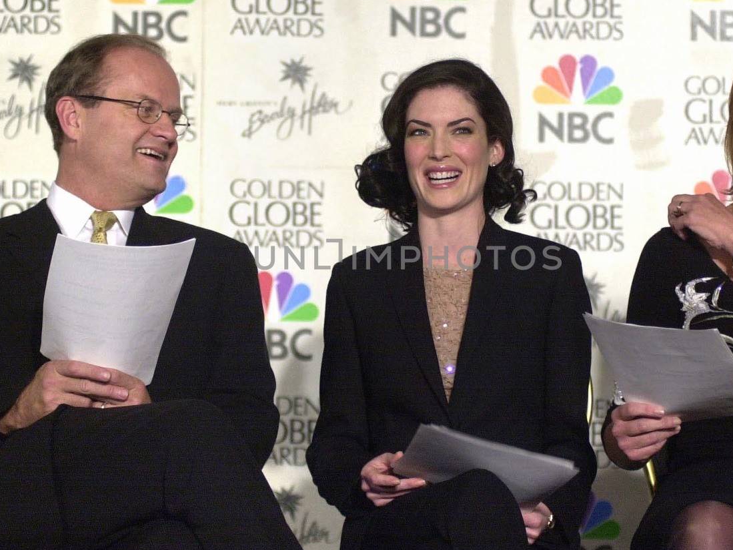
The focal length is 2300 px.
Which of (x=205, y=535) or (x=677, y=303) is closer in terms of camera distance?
(x=205, y=535)

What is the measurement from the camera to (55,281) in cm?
413

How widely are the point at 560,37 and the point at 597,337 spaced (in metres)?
3.25

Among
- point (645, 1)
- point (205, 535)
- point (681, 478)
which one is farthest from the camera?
point (645, 1)

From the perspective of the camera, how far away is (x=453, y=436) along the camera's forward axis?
4.06m

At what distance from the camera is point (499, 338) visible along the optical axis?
5157 mm

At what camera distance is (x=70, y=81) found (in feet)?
18.2

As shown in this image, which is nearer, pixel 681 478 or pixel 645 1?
pixel 681 478

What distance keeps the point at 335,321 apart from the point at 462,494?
125cm

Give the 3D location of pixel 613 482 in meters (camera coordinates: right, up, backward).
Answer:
(0.80, -0.67, -7.41)

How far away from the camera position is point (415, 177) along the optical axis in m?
5.52

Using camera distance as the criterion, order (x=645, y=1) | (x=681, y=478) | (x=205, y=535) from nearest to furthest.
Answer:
(x=205, y=535), (x=681, y=478), (x=645, y=1)

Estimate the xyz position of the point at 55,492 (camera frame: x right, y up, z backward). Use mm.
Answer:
(-555, -389, -4127)

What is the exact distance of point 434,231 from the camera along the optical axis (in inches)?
219

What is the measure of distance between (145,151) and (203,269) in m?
0.35

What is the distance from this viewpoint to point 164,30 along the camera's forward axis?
24.8 feet

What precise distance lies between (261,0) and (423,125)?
2.11 metres

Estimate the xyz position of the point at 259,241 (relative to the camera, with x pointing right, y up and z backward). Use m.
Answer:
(-0.35, 0.11, -7.55)

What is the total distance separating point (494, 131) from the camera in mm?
5684

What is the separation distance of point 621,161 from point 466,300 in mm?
2209

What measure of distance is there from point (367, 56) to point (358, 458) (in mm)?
2820

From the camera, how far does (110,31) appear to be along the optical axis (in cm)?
757

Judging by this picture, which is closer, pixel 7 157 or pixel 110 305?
pixel 110 305
